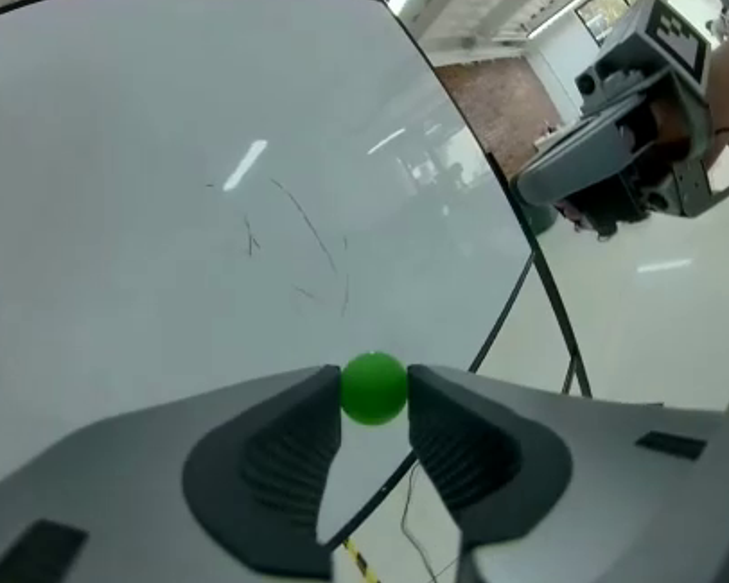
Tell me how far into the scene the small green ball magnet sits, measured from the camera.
4.8 in.
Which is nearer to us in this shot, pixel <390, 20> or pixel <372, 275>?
Pixel <372, 275>.
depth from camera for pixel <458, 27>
106.6 in.
